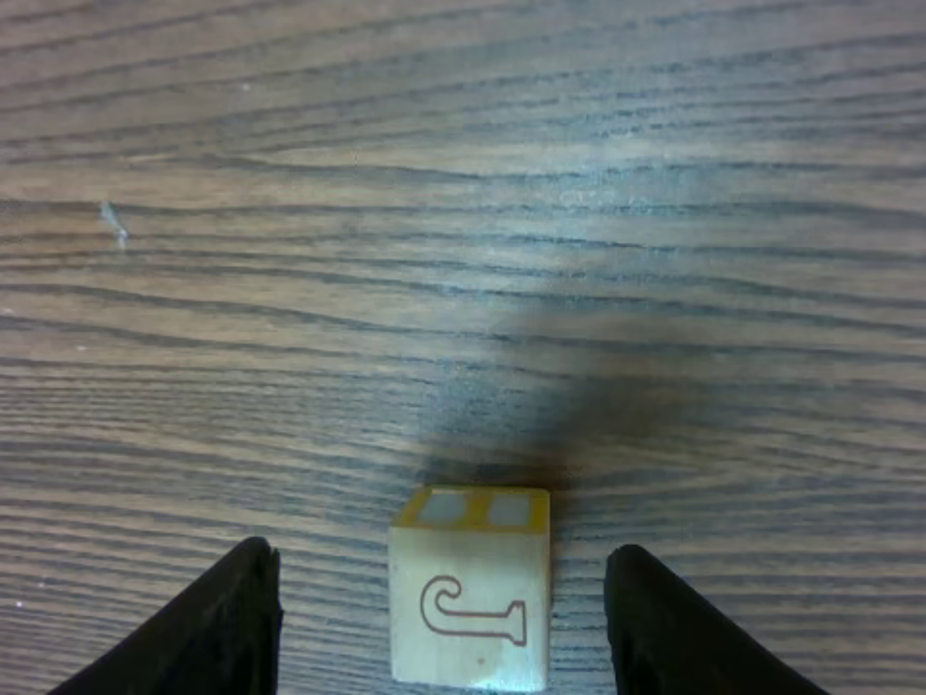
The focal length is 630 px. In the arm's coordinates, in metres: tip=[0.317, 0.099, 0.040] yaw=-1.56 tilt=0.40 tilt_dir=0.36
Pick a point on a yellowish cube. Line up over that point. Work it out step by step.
Yellowish cube: at (469, 531)
Going straight down, the gripper lands at: (471, 532)
Gap right in the picture ≈ 0.000 m
Gap up in the picture ≈ -0.001 m
Picture right, in the arm's axes = (cos(yaw), sin(yaw)) = (cos(-1.56), sin(-1.56)) = (0.011, -1.000)
Picture up, in the arm's axes = (-sin(yaw), cos(yaw)) = (1.000, 0.011)
Move = gap right × picture right + gap up × picture up = 0.000 × (0.011, -1.000) + (-0.001) × (1.000, 0.011) = (-0.001, 0.000) m
Target = tip + move = (0.317, 0.099) + (-0.001, 0.000) = (0.316, 0.099) m
Length of the move = √((-0.001)² + 0.000²) = 0.001 m
Lined up to begin with (within 0.02 m)? 0.001 < 0.02, so yes
